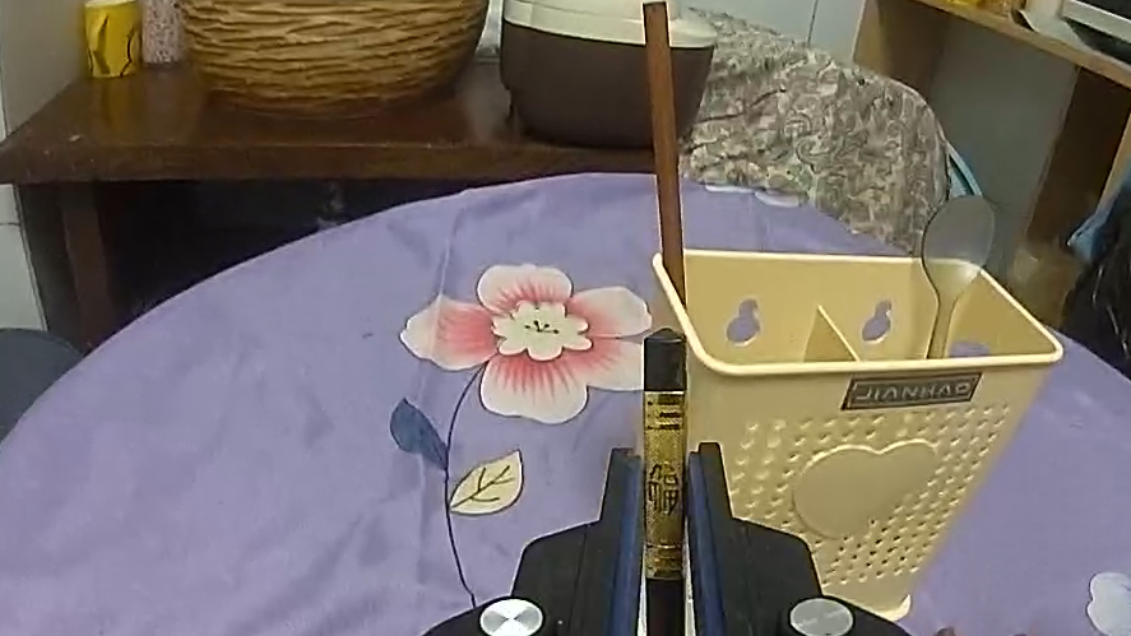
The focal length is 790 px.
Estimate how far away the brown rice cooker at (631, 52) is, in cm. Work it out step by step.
Real span ≈ 22.2 cm
Edges: (500, 42), (711, 59)
Apparent span = √((711 - 500)² + (59 - 42)²) = 212 px
Distance from the camera = focal length · real span / apparent span = 790 · 22.2 / 212 = 82.7 cm
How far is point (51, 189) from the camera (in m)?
0.72
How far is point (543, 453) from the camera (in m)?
0.39
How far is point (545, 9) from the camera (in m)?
0.74
